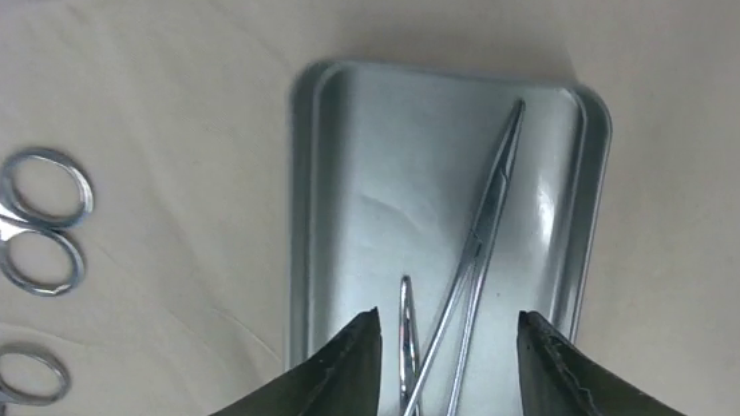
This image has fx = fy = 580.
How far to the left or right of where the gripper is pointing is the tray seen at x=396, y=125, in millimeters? left 17
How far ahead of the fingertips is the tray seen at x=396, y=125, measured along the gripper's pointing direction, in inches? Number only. 2.6
